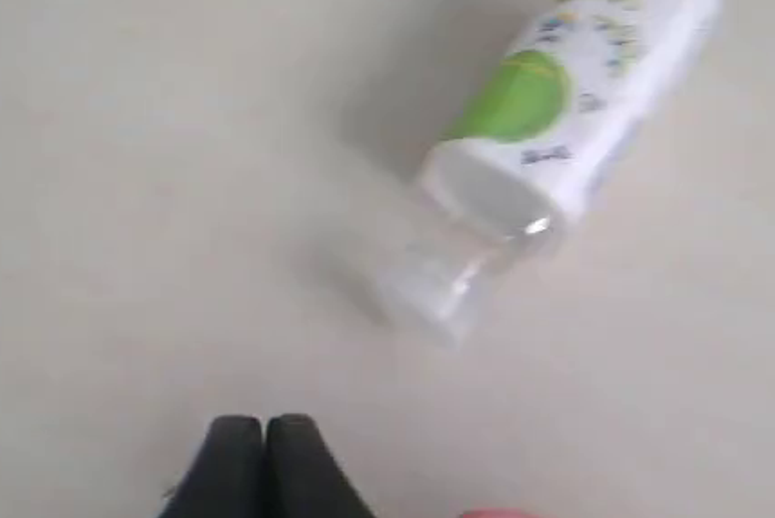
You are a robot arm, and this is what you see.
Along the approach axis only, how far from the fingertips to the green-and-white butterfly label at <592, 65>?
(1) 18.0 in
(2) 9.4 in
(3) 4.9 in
2
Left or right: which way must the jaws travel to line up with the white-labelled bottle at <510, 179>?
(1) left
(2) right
2
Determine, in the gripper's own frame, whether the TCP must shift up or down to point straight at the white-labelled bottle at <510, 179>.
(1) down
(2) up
1
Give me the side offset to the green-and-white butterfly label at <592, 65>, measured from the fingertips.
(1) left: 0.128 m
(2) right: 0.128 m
2
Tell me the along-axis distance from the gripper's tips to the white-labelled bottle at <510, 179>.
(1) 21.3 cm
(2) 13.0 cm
1
